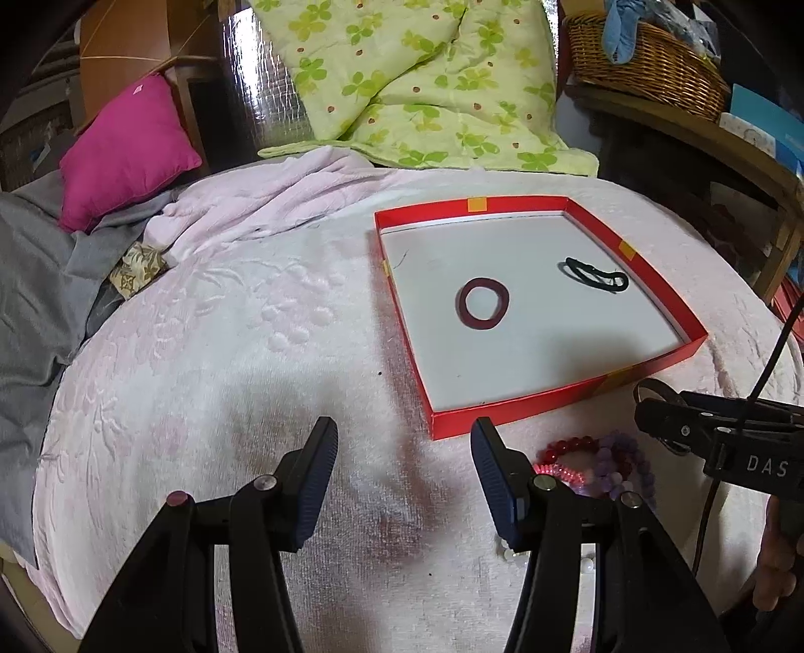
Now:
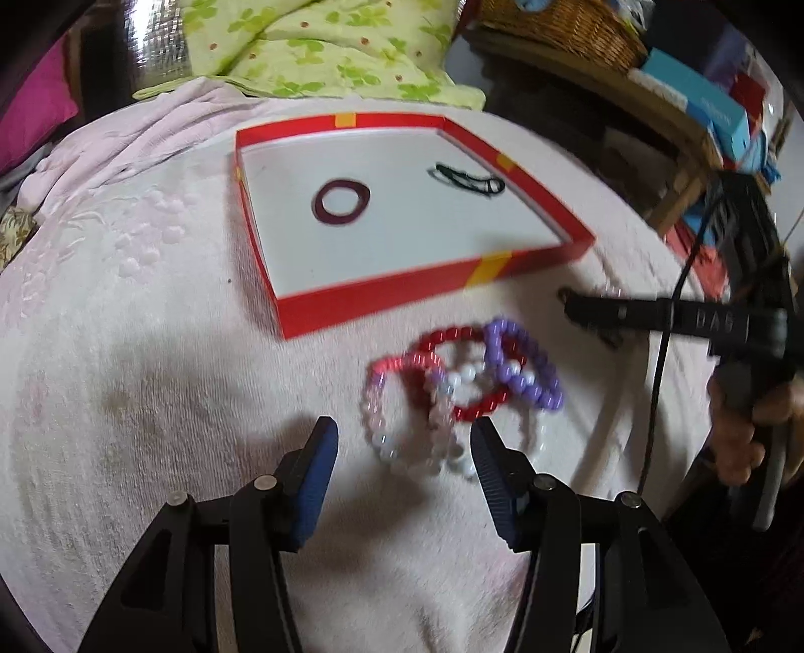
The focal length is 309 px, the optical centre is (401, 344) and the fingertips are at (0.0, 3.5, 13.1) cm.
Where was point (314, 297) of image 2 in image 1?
[465, 411]
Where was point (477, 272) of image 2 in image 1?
[602, 385]
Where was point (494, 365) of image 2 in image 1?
[601, 476]
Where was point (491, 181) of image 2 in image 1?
[616, 275]
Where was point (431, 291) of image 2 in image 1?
[561, 403]
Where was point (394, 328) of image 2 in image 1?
[526, 435]
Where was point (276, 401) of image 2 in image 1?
[421, 490]
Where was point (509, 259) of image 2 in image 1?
[631, 370]
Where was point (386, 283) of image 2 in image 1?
[525, 401]
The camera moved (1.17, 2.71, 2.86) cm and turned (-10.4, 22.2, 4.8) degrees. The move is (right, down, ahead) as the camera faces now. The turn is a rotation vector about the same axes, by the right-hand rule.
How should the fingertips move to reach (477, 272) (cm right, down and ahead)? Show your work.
In image 1: (602, 385)
Lens distortion: too large to triangulate
Depth by eye ~ 17.8 cm
Right of the camera ~ 4.5 cm
Down from the camera ~ -4.3 cm
From the fingertips = (right, down, depth) - fingertips = (4.5, -4.3, 17.8) - (0.0, 3.5, 13.1) = (4.5, -7.8, 4.7) cm
If I closed now, would that point be between the fingertips? no
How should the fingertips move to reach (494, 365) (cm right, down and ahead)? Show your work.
In image 1: (601, 476)
Lens distortion: too large to triangulate
Depth by eye ~ 14.5 cm
Right of the camera = (x - centre x) * depth / focal length = (494 - 401) * 14.5 / 309 = 4.4 cm
Down from the camera = (y - centre y) * depth / focal length = (365 - 344) * 14.5 / 309 = 1.0 cm
From the fingertips = (right, down, depth) - fingertips = (4.4, 1.0, 14.5) - (0.0, 3.5, 13.1) = (4.4, -2.5, 1.4) cm
If I closed now, would that point be between the fingertips? no
